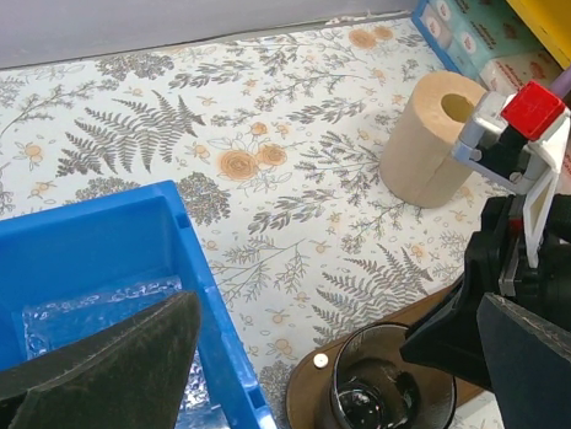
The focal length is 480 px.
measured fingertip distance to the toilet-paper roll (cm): 38.0
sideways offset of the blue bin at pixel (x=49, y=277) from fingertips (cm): left: 22.3
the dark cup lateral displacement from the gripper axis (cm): right: 3.3
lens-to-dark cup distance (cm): 35.7
